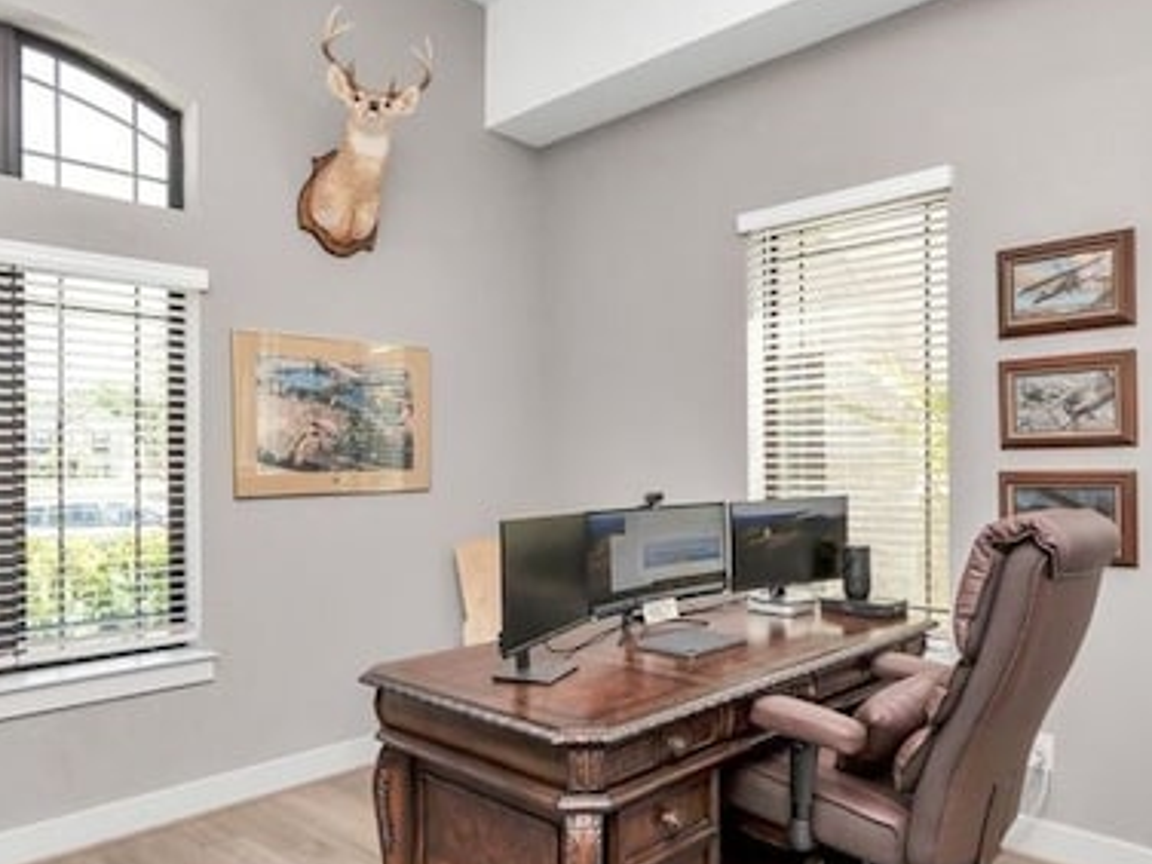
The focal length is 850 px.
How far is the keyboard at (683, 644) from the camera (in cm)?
257.4
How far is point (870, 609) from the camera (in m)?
3.06
